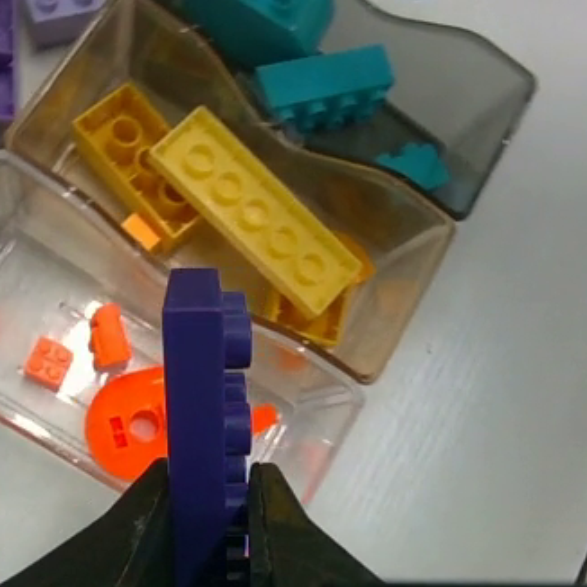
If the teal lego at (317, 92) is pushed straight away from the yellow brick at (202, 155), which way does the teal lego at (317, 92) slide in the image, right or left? Right
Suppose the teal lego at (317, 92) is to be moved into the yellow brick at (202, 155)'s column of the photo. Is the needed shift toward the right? No
